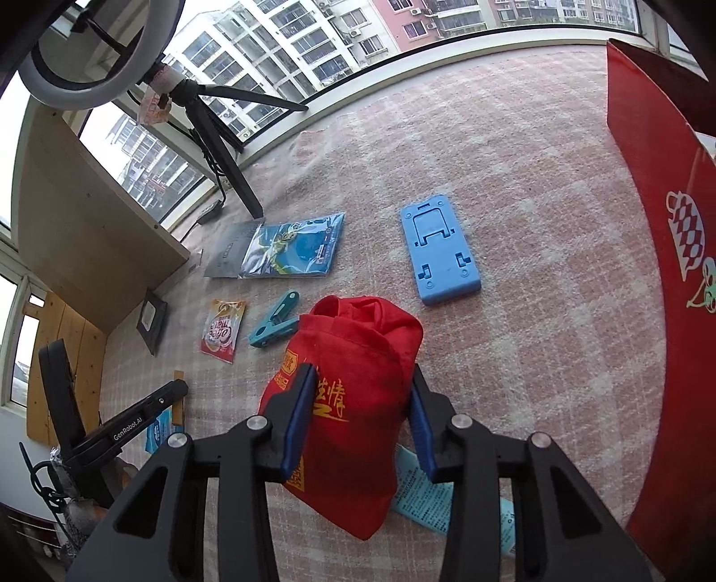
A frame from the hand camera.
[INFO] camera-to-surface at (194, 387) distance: 24.0 cm
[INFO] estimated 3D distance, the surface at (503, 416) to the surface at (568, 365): 4.3 cm
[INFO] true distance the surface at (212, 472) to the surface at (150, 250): 41.0 cm
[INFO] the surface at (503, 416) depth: 11.6 cm
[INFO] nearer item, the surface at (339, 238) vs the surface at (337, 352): the surface at (337, 352)
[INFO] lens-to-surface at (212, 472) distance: 6.2 cm
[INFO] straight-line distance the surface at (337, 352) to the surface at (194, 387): 22.3 cm
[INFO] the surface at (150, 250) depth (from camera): 33.3 cm
